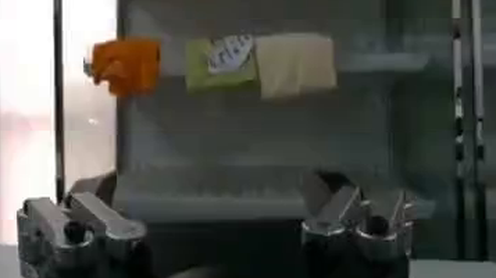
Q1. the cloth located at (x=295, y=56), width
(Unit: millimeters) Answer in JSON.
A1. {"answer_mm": 183}

